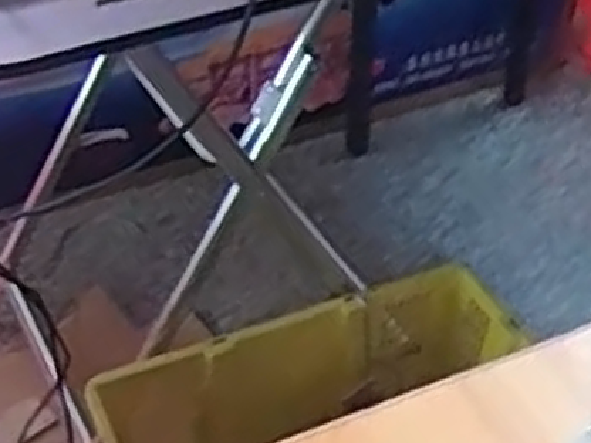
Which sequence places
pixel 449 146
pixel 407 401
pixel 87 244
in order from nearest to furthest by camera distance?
pixel 407 401
pixel 87 244
pixel 449 146

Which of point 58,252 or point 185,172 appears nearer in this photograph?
point 58,252

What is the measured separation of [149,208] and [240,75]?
258 mm

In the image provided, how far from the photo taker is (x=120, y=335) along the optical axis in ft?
5.26

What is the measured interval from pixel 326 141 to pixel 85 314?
0.55m

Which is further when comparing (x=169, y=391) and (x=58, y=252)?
(x=58, y=252)

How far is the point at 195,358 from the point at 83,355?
0.34 metres

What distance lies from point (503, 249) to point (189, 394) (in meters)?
0.68

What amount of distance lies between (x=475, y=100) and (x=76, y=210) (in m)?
0.76

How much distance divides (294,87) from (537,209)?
2.576ft

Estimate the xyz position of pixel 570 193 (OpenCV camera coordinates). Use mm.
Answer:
(459, -47, 1783)

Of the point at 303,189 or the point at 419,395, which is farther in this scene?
the point at 303,189

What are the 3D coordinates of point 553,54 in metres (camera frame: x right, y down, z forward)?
(0.481, -0.312, 1.970)

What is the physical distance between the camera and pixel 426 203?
67.95 inches

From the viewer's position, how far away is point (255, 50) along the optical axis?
1610mm

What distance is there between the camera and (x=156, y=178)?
1.77 metres

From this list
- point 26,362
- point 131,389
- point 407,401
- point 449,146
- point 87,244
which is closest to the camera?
point 407,401

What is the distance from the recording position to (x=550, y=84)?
2.01 metres

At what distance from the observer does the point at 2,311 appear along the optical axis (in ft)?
4.94

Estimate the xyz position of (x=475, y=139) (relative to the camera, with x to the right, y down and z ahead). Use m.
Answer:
(0.316, -0.145, 1.865)

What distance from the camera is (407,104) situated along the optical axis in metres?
1.88

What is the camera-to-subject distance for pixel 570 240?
167.4 cm

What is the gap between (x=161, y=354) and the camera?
45.72 inches
